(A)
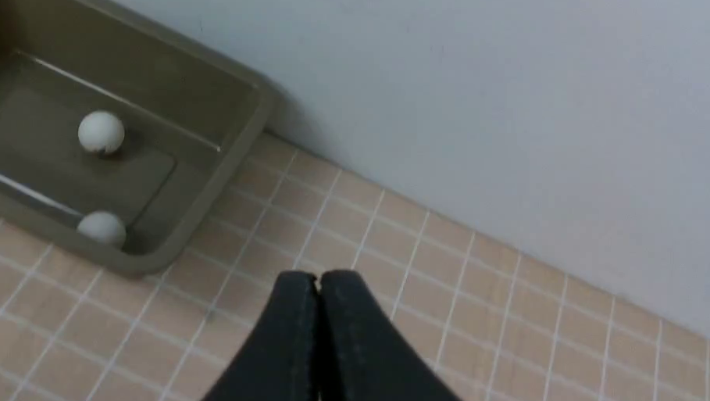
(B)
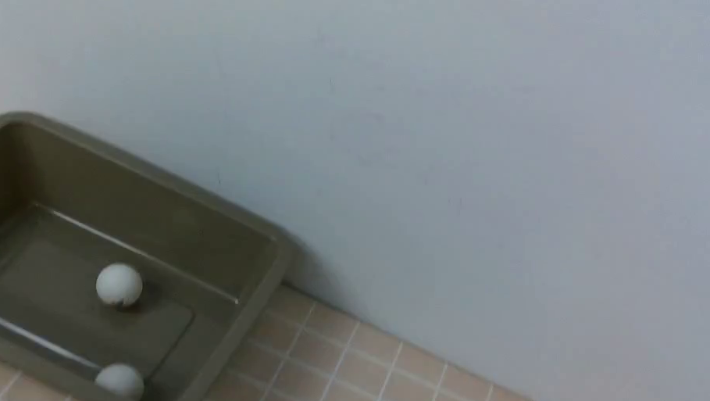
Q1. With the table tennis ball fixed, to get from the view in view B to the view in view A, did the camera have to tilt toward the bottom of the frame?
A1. Yes

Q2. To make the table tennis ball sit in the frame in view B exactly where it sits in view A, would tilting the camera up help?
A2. No

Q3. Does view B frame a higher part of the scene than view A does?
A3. Yes

